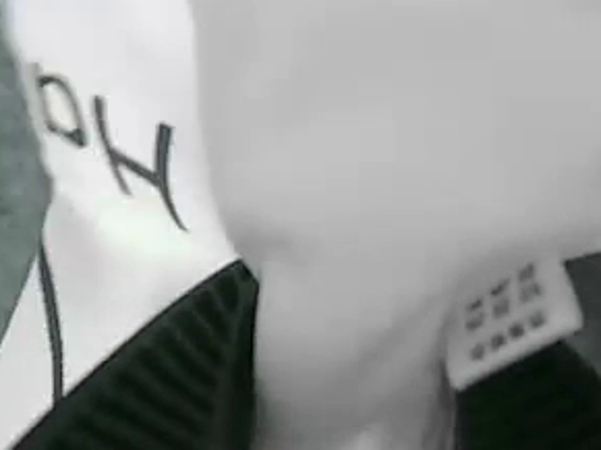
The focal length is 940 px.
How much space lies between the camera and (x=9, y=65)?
0.197 meters

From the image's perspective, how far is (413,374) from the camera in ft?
0.410

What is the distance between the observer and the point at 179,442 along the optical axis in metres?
0.098

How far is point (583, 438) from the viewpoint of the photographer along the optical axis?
95 mm

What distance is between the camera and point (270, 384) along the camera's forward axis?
4.96 inches

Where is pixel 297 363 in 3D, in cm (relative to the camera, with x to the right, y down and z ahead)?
(0.0, 1.8, 12.5)

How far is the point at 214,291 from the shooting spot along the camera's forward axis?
12.3cm

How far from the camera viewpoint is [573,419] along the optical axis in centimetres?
9.7

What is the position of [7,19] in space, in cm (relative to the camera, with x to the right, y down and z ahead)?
(-5.9, -4.2, 19.3)

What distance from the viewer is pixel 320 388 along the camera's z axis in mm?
125

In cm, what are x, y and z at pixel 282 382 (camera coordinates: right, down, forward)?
(-0.2, 2.0, 12.6)

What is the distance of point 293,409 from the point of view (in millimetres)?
127
